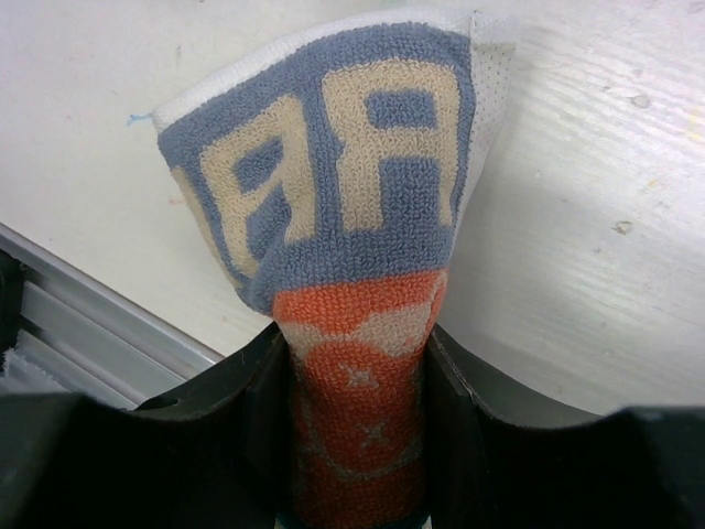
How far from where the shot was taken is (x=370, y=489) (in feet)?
0.350

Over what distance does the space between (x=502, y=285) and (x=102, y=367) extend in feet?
0.642

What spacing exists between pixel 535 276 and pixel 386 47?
8.5 cm

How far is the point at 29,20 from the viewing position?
187 millimetres

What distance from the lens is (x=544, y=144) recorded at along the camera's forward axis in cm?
13.2

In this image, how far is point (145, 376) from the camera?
207 mm

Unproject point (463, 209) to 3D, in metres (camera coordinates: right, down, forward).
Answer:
(0.031, -0.019, 0.131)

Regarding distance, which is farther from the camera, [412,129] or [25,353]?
[25,353]

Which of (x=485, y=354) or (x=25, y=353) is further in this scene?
(x=25, y=353)

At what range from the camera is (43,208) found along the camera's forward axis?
0.210m

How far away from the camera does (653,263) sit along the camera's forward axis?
0.424 feet

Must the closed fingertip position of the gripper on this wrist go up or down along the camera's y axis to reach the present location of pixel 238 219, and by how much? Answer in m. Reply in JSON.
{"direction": "up", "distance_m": 0.032}

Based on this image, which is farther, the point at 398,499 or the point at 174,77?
the point at 174,77

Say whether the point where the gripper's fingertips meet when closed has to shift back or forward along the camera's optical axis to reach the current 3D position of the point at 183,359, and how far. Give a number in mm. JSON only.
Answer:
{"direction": "forward", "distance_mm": 46}

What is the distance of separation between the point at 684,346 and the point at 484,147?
0.087 meters

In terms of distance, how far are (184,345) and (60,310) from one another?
7.9cm

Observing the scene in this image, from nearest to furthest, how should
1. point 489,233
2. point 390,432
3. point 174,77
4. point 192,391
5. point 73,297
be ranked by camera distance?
point 192,391 < point 390,432 < point 489,233 < point 174,77 < point 73,297

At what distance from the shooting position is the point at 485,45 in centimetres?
11.3

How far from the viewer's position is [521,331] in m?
0.147

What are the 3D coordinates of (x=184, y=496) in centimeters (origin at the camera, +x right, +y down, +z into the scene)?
(-2.4, 3.1, 5.8)

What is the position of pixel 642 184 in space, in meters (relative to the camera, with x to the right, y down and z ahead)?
(0.083, -0.025, 0.126)

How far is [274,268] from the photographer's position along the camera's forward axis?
0.345 ft

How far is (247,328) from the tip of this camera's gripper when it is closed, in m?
0.059

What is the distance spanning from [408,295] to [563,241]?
0.064 meters

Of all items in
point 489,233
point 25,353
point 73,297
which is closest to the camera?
point 489,233

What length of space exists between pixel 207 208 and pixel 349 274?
47mm

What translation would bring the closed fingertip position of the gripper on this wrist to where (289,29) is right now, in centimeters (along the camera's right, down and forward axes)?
(-2.4, -10.2, 0.1)
